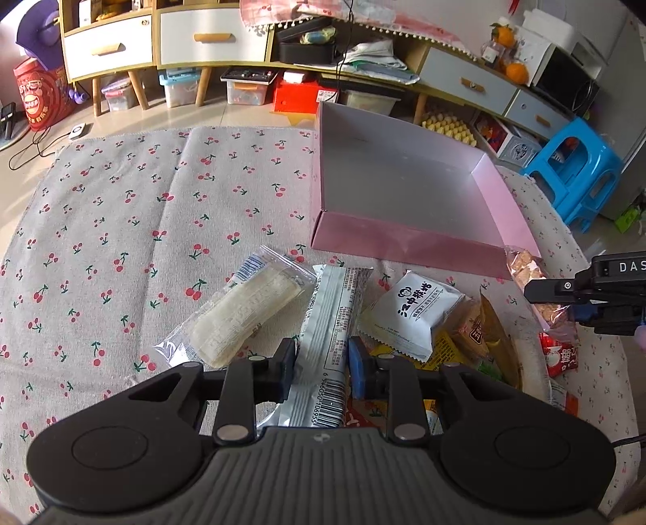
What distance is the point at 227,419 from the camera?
64 mm

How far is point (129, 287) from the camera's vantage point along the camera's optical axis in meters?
0.20

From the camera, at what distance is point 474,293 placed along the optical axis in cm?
26.4

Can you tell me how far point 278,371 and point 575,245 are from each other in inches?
19.82

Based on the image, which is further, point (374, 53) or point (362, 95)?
point (362, 95)

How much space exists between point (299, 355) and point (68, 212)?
271 mm

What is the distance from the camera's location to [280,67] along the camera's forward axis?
84.3cm

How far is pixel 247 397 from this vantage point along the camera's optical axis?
75mm

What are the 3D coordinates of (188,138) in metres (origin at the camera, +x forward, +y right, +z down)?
(0.300, -0.153, -0.158)

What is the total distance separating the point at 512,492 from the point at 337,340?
10.8 centimetres

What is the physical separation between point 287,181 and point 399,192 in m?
0.12

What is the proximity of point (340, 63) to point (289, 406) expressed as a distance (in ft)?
3.40

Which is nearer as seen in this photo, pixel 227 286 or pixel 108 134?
pixel 227 286

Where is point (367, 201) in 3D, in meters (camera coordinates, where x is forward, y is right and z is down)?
(0.296, 0.048, -0.073)

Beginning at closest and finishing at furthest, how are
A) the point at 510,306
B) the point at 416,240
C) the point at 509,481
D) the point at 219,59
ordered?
the point at 509,481, the point at 416,240, the point at 510,306, the point at 219,59

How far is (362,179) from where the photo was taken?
314mm

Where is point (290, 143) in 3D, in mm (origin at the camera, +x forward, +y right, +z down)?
(324, -34, -151)

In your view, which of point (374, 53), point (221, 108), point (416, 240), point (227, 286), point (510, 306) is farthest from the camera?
point (221, 108)

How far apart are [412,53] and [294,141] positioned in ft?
3.04

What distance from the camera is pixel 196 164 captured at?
0.28 m

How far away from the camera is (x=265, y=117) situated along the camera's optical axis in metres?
0.93

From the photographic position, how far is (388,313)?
0.687 ft

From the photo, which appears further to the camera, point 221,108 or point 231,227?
point 221,108
